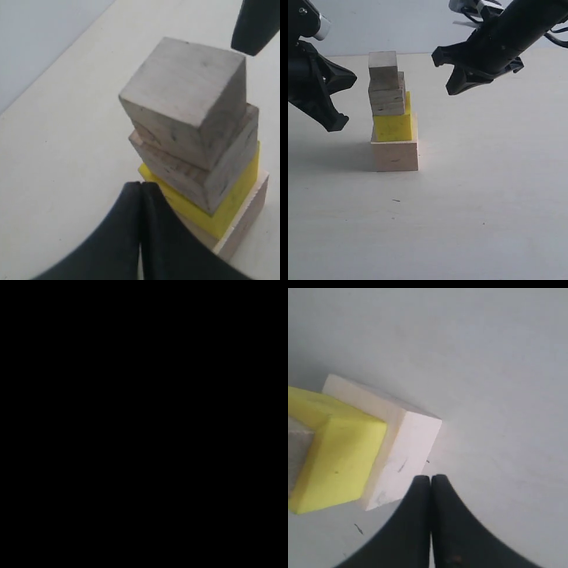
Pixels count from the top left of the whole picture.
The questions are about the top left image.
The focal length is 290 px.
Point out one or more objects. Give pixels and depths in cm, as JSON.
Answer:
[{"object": "top cube", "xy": [188, 87], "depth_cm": 11.1}]

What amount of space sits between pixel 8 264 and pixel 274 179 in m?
0.316

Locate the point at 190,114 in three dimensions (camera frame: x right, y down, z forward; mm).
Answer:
(19, -9, 105)

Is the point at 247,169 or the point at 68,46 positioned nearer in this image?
the point at 247,169

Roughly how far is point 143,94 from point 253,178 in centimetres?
14.3

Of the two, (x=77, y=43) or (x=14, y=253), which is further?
(x=77, y=43)

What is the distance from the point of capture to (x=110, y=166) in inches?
14.77

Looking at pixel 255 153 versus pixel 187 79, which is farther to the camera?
pixel 255 153

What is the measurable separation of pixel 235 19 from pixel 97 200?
34.6 centimetres

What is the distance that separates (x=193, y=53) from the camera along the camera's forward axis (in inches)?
4.70

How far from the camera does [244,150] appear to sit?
155mm

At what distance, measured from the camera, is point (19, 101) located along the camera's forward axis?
495mm

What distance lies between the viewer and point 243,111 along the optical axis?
132 mm

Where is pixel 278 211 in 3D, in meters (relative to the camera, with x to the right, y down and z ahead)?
(0.138, 0.071, 0.293)

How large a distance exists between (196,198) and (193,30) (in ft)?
1.228

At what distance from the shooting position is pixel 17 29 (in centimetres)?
44.9

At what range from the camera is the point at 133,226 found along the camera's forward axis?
0.084 meters

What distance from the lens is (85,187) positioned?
14.58 inches
